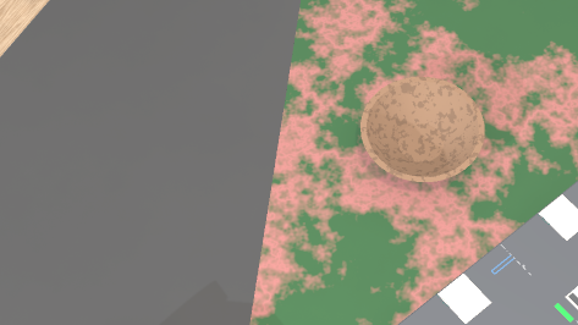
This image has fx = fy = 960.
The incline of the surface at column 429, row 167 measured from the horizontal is 39 deg.
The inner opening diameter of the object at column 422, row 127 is 7cm.
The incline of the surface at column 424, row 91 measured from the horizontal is 44 deg.
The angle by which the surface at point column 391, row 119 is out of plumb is 51 deg.
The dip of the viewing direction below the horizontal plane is 60 deg.
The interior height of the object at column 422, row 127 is 2cm.
